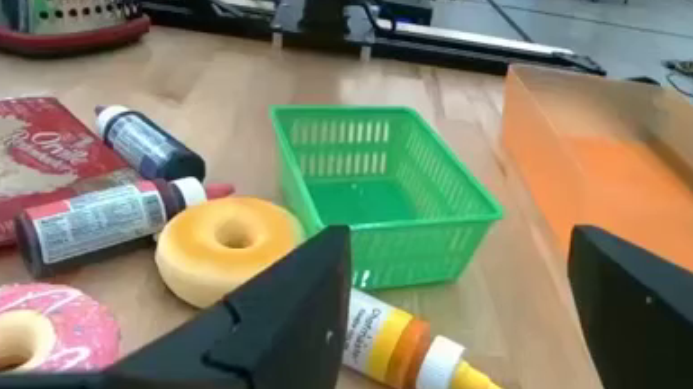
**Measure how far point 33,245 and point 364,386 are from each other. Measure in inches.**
I get 7.1 in.

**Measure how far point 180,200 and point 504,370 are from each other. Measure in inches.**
I get 8.1 in.

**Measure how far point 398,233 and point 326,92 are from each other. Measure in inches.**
I get 12.0 in.

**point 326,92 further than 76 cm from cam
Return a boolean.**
False

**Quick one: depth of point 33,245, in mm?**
Depth: 315 mm.

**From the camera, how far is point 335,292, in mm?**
Depth: 93 mm.

